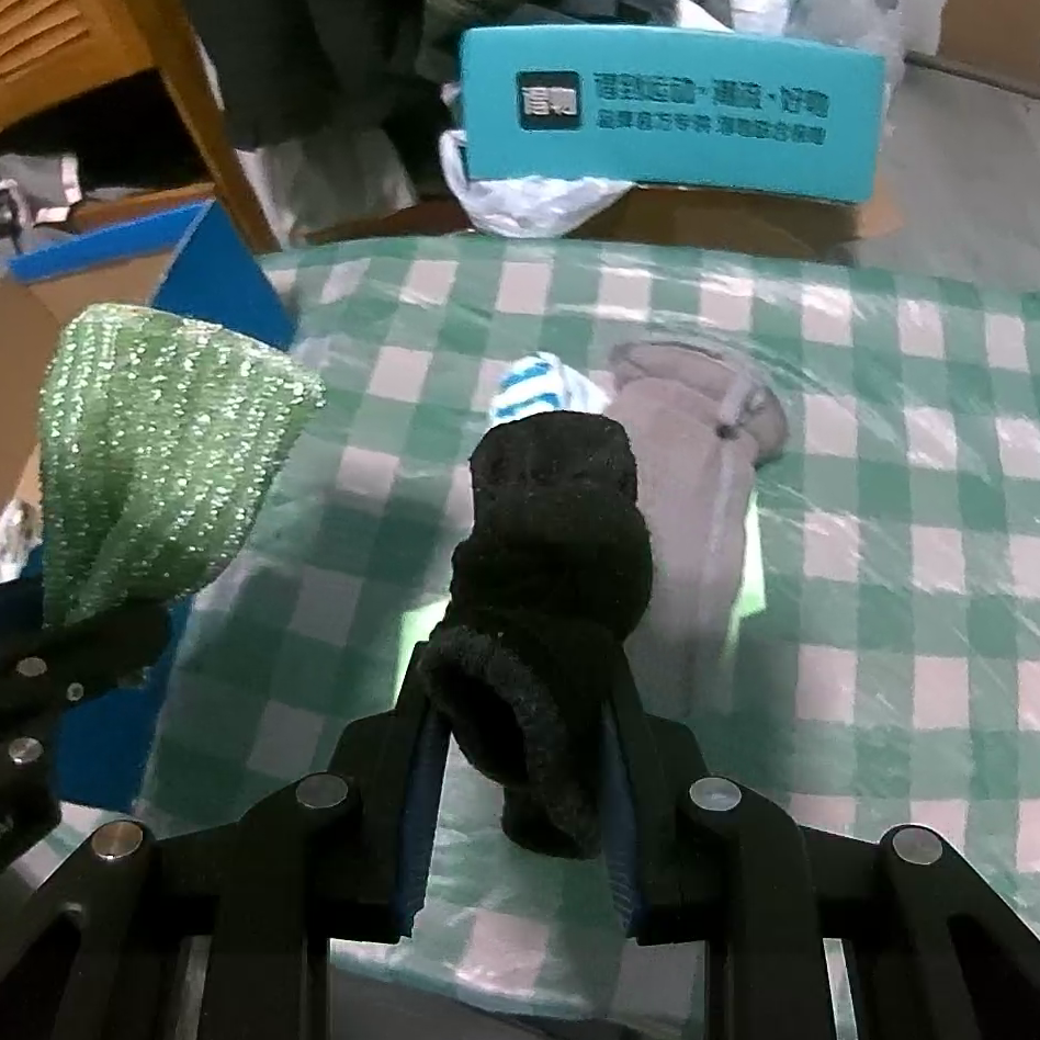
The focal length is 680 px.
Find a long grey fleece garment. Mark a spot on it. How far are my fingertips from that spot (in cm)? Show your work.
Where the fingertips would meet: at (524, 683), depth ≈ 12.9 cm
Long grey fleece garment: at (701, 418), depth ≈ 29.1 cm
Ahead = object depth - fingertip depth = 29.1 - 12.9 = 16.2 cm
Right of the fingertips ≈ 8.0 cm
Down from the fingertips ≈ -7.1 cm
Distance = √(ahead² + right² + down²) = √(16.2² + 8.0² + (-7.1)²) = 19.4 cm
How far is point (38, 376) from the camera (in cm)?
41.9
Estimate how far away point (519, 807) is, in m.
0.118
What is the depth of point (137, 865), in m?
0.060
